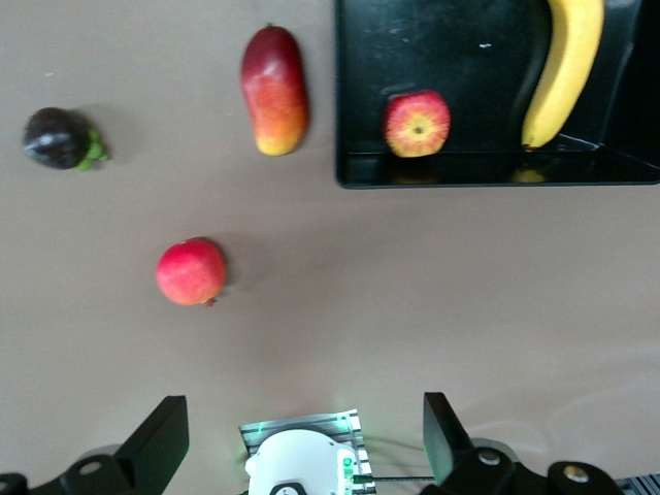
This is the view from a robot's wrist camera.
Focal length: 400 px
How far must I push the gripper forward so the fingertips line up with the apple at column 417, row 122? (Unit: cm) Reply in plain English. Moving straight along its axis, the tool tip reaches the level of the apple at column 417, row 122 after 23.6 cm.
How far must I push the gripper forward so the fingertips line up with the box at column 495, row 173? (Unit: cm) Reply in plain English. Moving straight along its axis, the tool tip reaches the level of the box at column 495, row 173 after 25.0 cm.
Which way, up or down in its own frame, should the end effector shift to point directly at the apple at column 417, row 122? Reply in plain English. To aim directly at the apple at column 417, row 122, the end effector must shift, in its own frame, up.
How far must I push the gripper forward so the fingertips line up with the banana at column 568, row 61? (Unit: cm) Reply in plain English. Moving straight along its axis, the tool tip reaches the level of the banana at column 568, row 61 after 24.1 cm.
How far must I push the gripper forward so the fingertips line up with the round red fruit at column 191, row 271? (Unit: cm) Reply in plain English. Moving straight along its axis, the tool tip reaches the level of the round red fruit at column 191, row 271 after 29.4 cm.
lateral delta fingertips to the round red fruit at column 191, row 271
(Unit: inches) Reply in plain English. Seen from the wrist camera, the round red fruit at column 191, row 271 is offset from the fingertips by 6.0 in left.
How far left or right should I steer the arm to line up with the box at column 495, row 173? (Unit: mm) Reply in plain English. The side-to-side move that centers the gripper on the box at column 495, row 173 is 174 mm right.
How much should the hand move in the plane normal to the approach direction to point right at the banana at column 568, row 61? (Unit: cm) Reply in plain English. The alignment correction needed for the banana at column 568, row 61 in the tool frame is 23.8 cm right and 22.7 cm up.
